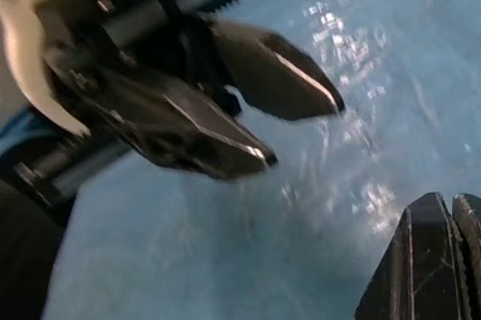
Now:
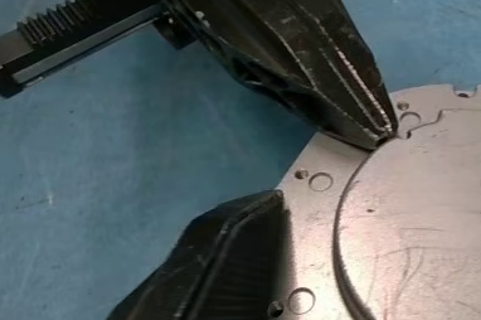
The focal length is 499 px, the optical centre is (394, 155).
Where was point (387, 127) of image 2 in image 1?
moved
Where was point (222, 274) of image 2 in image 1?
on the gripper
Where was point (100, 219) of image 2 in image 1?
out of view
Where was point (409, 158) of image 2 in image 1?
moved
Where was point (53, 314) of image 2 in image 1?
out of view
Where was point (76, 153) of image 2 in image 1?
out of view
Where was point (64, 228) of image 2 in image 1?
out of view
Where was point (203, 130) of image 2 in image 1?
out of view
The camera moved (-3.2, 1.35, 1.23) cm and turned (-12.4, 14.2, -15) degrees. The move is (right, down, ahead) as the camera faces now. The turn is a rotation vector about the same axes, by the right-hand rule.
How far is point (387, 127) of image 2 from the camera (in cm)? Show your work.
Match in image 1: it moved, so can't triangulate
Estimated depth ≈ 10.7 cm
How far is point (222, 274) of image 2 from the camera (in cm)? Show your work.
Match in image 1: it moves with the camera, so can't triangulate
Estimated depth ≈ 7.1 cm
